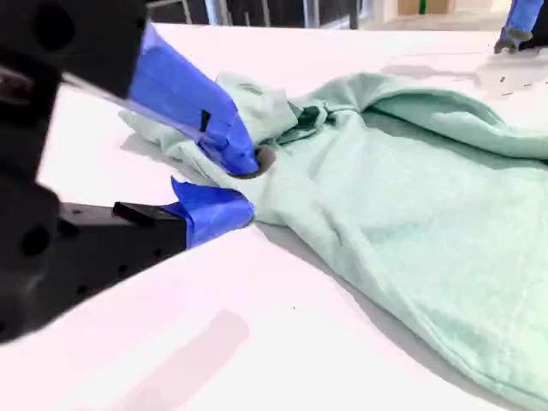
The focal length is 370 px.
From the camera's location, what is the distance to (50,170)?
0.753 feet

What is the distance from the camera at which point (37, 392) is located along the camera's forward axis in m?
0.120

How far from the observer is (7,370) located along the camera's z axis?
0.416ft

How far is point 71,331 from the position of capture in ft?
0.449
